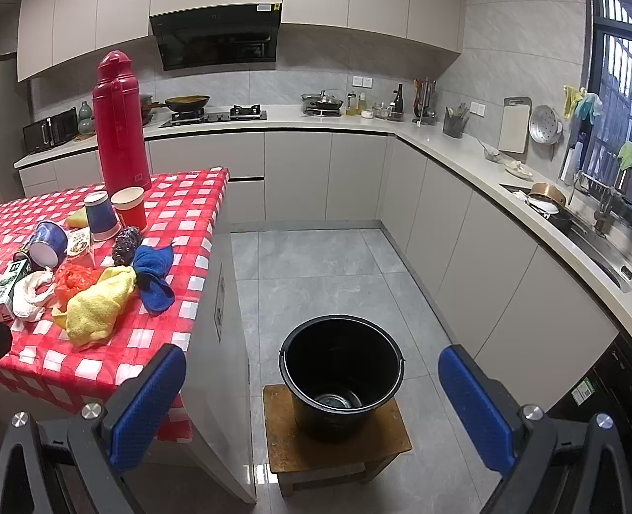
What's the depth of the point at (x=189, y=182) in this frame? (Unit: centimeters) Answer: ~72.2 cm.
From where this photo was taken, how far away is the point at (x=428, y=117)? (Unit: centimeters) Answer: ~220.0 cm.
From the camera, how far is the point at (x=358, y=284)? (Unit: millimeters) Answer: ~1783 mm.
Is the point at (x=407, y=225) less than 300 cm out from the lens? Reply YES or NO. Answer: YES.
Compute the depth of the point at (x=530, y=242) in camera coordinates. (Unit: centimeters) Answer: ~86.1 cm.
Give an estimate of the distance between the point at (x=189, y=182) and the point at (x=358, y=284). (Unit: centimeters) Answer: ~126.5 cm.
